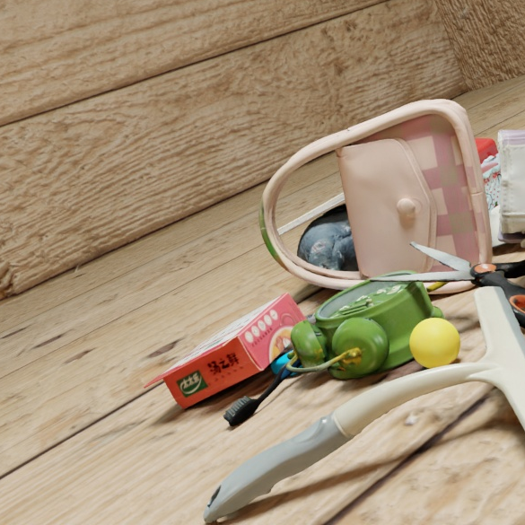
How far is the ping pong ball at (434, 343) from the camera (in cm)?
65.3
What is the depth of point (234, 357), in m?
0.788
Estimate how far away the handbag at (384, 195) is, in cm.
85.1
